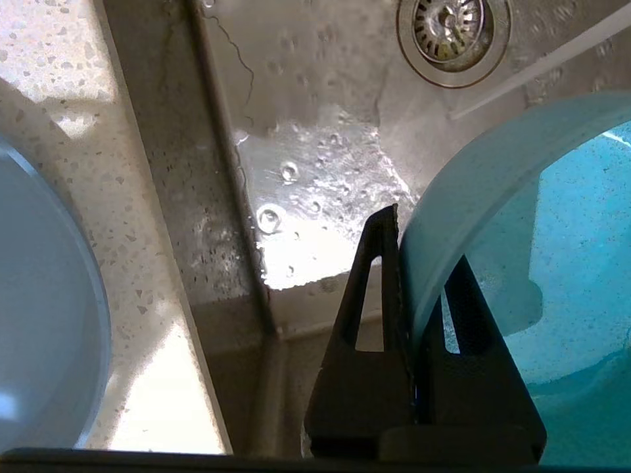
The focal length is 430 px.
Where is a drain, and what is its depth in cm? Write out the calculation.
Position in the image: (454, 31)
Opposite edges: (399, 44), (507, 44)
Apparent span = 507 - 399 = 108 px
True span ≈ 11.1 cm
Depth = focal length × true span / apparent span = 430 × 11.1 / 108 = 44.2 cm
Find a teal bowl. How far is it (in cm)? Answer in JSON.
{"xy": [603, 204], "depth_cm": 13.4}
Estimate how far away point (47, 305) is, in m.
0.171
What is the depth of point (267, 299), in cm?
41.7
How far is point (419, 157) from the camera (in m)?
0.429
